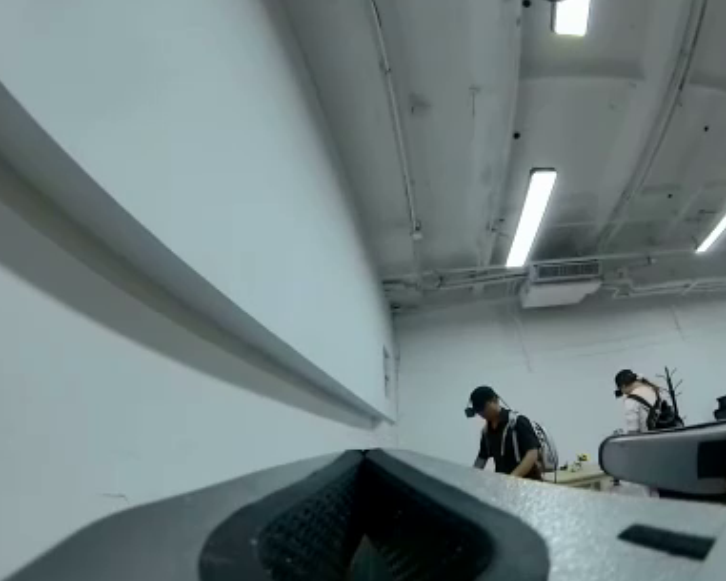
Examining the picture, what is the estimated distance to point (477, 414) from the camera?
1958 millimetres

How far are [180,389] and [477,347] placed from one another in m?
3.883

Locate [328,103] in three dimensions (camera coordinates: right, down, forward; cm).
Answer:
(-23.0, -128.7, 180.1)

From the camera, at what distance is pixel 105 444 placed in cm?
42.6

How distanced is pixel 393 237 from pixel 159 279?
2.578 metres

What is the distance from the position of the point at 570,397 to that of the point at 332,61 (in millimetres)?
4449

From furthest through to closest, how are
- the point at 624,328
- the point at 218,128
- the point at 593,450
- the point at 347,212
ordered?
1. the point at 624,328
2. the point at 593,450
3. the point at 347,212
4. the point at 218,128

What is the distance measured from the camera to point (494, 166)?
2.358 m

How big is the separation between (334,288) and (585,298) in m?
4.203

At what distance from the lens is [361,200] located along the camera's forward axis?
2.572 metres

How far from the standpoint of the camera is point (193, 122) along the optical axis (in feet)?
2.034

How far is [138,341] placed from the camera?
567 mm

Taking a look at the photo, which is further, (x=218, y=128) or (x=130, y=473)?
(x=218, y=128)

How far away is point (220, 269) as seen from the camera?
68.6cm

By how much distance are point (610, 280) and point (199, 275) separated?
15.367ft

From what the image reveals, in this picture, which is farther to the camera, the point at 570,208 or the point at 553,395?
the point at 553,395

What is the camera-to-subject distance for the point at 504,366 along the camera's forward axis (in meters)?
3.668

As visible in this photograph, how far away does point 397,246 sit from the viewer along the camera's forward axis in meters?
3.133

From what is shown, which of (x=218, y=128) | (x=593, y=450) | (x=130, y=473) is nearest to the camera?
(x=130, y=473)

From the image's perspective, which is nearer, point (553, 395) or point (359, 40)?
point (359, 40)

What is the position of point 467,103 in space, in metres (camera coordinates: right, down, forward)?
(0.802, -1.447, 1.963)

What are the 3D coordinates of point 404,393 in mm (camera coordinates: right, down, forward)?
(583, 1419, 3805)

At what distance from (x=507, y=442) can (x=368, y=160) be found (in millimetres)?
2401
